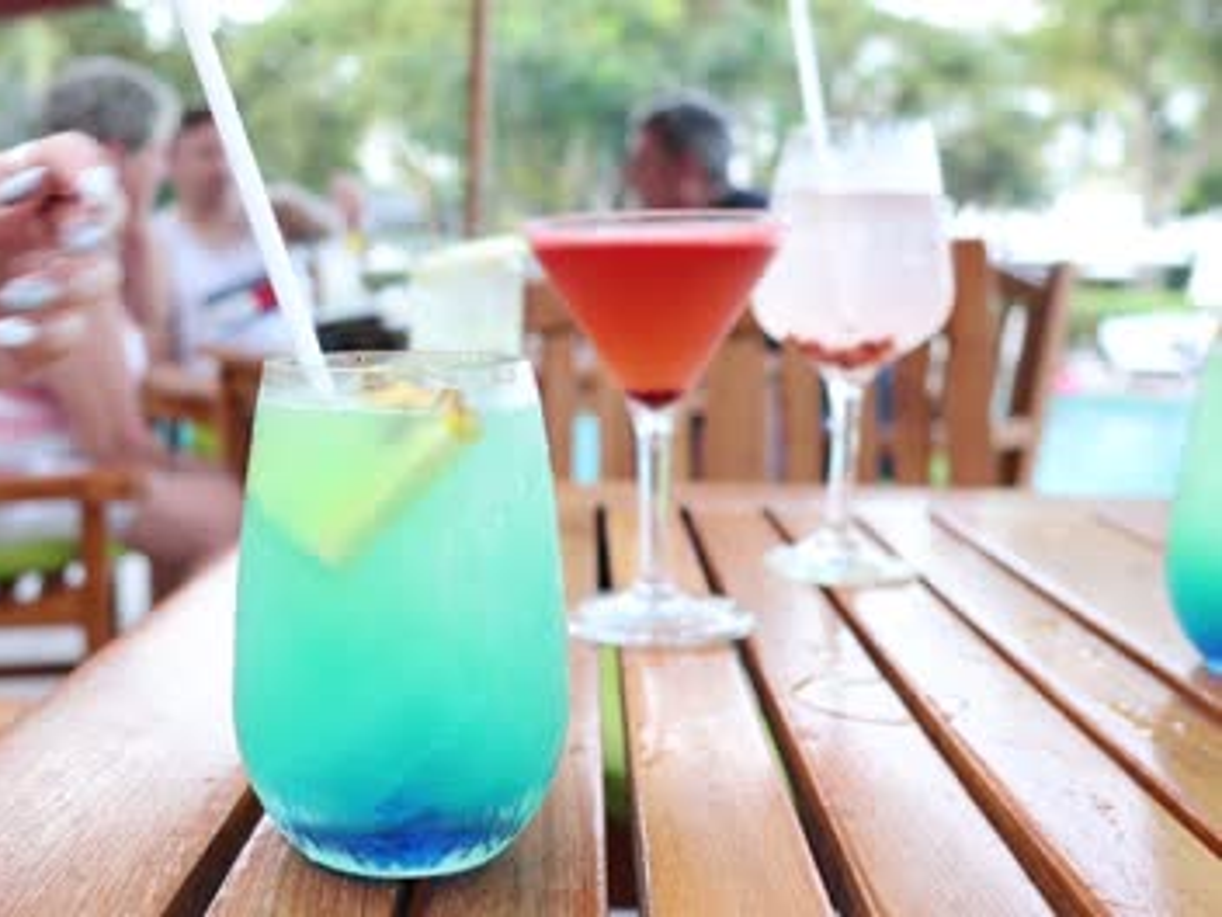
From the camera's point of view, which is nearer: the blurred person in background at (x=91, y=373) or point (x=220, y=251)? blurred person in background at (x=91, y=373)
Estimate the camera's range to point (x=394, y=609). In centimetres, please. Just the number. 188.2
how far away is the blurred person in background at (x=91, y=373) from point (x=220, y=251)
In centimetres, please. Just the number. 134.2
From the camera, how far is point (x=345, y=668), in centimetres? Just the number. 188.9
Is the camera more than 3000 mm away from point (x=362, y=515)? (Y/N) N
